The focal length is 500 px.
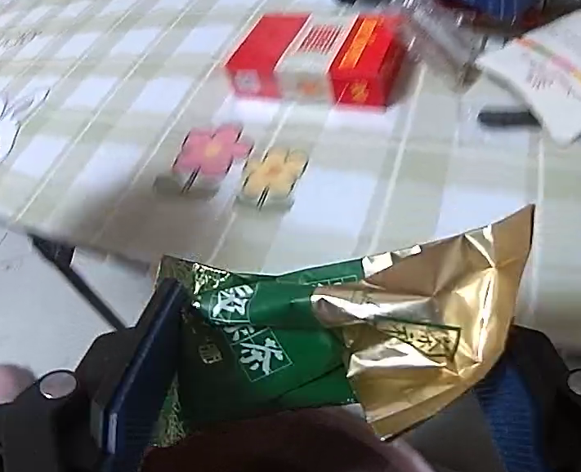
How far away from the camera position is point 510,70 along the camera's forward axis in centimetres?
22.5

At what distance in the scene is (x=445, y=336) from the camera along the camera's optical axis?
8.9 cm

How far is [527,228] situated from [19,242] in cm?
108.7

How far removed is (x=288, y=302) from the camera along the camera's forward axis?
0.111 metres

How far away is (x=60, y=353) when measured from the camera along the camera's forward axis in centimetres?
79.5

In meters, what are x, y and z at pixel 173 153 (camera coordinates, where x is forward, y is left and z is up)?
(0.264, 0.063, 0.043)

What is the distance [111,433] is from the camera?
0.239ft

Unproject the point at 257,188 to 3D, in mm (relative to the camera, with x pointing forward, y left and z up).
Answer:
(236, 15, 22)

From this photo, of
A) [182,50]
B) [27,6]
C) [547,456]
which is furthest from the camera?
[27,6]

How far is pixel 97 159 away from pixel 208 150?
72 mm

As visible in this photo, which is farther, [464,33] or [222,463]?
[222,463]

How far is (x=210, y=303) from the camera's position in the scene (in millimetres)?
118

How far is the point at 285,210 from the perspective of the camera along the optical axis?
22.4 cm

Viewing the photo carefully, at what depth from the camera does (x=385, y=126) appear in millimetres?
241

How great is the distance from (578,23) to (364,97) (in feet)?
0.457

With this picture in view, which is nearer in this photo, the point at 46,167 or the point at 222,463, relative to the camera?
the point at 46,167

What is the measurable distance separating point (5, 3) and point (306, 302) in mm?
636

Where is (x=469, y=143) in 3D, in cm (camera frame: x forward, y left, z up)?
(22.2, -8.4, 4.2)

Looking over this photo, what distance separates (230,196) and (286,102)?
6.8 cm

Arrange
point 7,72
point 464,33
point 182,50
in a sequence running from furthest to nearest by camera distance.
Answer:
point 7,72 → point 182,50 → point 464,33

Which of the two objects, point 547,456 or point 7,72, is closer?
point 547,456

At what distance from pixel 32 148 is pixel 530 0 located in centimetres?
32.3

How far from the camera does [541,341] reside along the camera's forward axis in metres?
0.086
